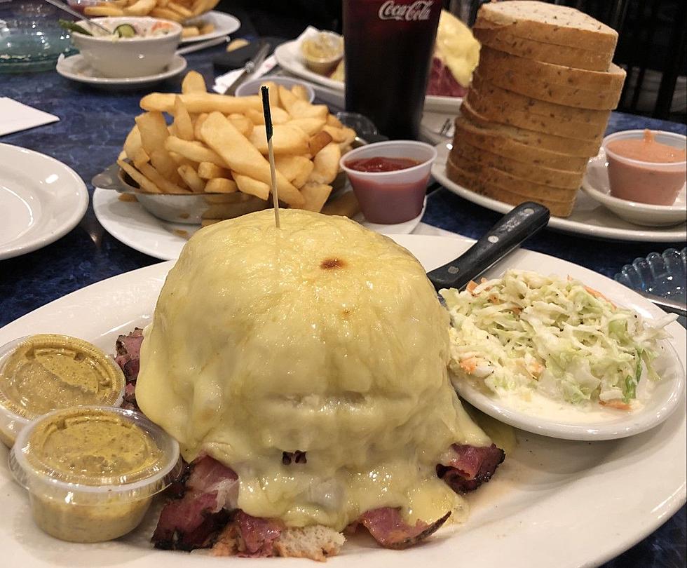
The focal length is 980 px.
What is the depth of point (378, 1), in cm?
74.2
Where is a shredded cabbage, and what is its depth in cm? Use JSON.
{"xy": [549, 339], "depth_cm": 52.5}
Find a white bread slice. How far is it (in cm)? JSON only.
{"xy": [555, 71], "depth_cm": 68.7}
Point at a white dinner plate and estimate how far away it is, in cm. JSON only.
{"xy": [169, 232], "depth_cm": 66.1}
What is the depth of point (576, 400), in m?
0.504
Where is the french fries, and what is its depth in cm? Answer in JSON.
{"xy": [233, 145], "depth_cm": 63.9}
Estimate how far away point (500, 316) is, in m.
0.541
